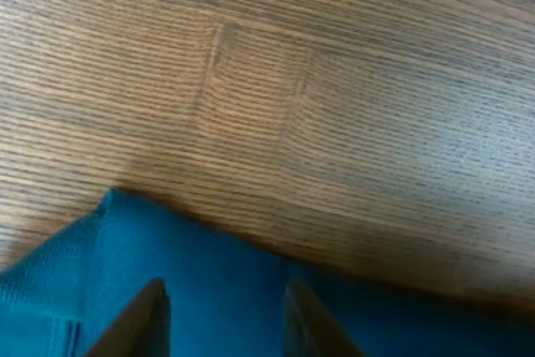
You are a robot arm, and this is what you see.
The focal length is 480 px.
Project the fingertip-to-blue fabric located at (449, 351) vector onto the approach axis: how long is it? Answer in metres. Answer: The blue fabric is 0.07 metres ahead.
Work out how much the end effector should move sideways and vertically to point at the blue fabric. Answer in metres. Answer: Approximately 0.09 metres to the right and 0.10 metres down.
